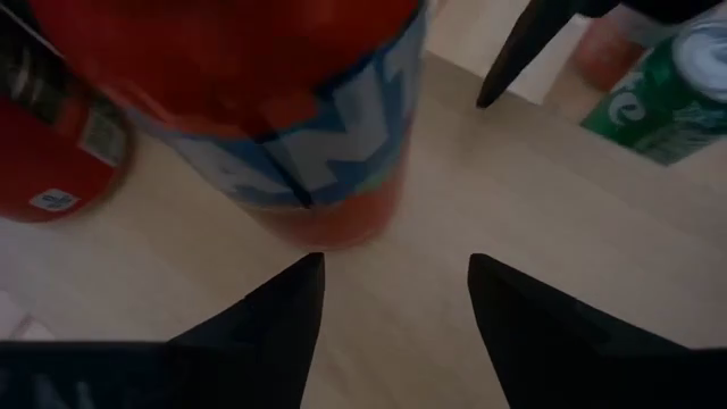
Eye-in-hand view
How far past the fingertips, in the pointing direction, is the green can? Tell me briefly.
11.8cm along the approach axis.

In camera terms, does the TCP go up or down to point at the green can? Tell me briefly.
It has to go up to point at the green can.

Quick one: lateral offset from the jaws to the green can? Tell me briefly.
15.8cm to the right, more or less.

